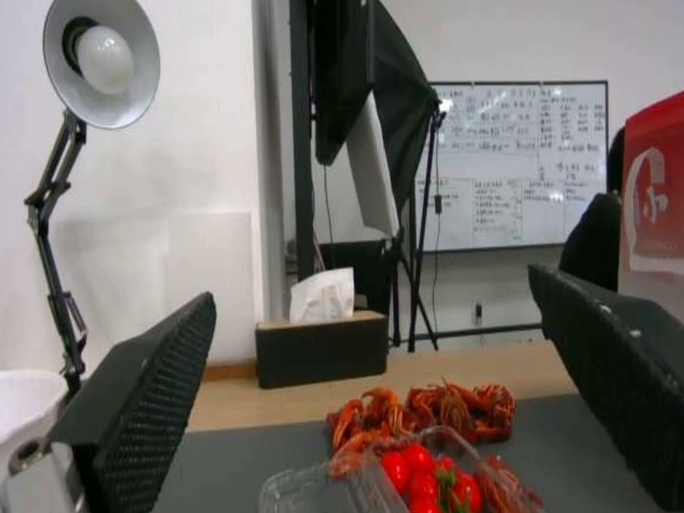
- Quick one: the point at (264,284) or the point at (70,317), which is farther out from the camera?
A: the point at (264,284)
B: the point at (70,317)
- A: the point at (264,284)
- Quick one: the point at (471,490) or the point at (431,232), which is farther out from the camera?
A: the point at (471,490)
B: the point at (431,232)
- B: the point at (431,232)
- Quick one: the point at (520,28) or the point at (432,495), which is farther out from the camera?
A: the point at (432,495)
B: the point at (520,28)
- B: the point at (520,28)
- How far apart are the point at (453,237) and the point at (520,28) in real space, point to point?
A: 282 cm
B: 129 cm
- B: 129 cm
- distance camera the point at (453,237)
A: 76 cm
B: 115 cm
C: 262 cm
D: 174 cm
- C: 262 cm
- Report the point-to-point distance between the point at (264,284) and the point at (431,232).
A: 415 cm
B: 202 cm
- B: 202 cm
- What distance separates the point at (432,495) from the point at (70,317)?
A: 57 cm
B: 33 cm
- A: 57 cm
